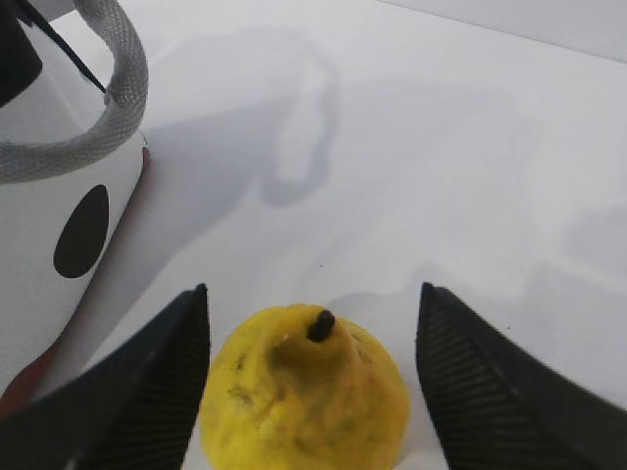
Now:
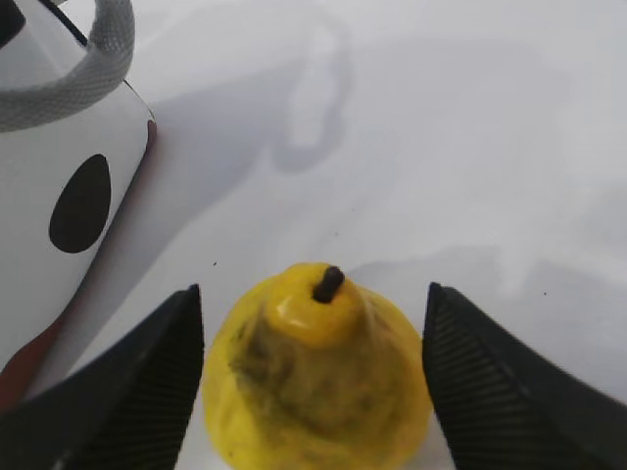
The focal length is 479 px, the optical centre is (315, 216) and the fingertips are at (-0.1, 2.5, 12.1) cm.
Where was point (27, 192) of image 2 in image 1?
[36, 224]
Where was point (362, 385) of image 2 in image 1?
[347, 411]
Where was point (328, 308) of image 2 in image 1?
[320, 347]
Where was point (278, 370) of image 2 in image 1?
[275, 397]
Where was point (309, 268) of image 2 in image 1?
[305, 310]
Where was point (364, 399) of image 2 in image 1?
[348, 423]
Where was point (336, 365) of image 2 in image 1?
[325, 395]
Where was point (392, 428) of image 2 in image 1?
[371, 448]
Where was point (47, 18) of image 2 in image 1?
[62, 60]
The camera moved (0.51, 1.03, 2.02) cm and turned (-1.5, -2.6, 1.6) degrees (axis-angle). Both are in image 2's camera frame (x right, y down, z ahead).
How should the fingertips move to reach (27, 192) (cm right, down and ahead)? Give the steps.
Match in image 1: (36, 224)
Lens distortion: small
Without the rotation = (36, 224) rotated by (1.5, 2.6, -1.6) degrees = (65, 219)
Shift in x = 65 - 27 = 38 px
Pixels from centre = 65 - 315 = -250 px
Depth = (focal length * move right - pixels from centre * move ahead) / shift = (479 * 0.51 - (-250) * 2.02) / 38 = (244.29 - (-505)) / 38 = 749.29 / 38 = 19.7 cm
Right of the camera = (x - centre x) * depth / focal length = (27 - 315) * 19.7 / 479 = -11.8 cm
Down from the camera = (y - centre y) * depth / focal length = (192 - 216) * 19.7 / 479 = -1.0 cm
From the fingertips = (right, down, depth) - fingertips = (-11.8, -1.0, 19.7) - (-0.1, 2.5, 12.1) = (-11.7, -3.5, 7.6) cm
Would the fingertips close on that exact spot? no
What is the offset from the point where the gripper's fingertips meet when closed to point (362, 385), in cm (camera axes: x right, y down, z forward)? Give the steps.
Match in image 1: (347, 411)
Lens distortion: small, but the shift is too small to rely on once the turn is undone
Depth by eye: about 11.6 cm
Right of the camera = (x - centre x) * depth / focal length = (362 - 315) * 11.6 / 479 = 1.1 cm
Down from the camera = (y - centre y) * depth / focal length = (385 - 216) * 11.6 / 479 = 4.1 cm
From the fingertips = (right, down, depth) - fingertips = (1.1, 4.1, 11.6) - (-0.1, 2.5, 12.1) = (1.2, 1.6, -0.5) cm
Would the fingertips close on that exact spot? maybe
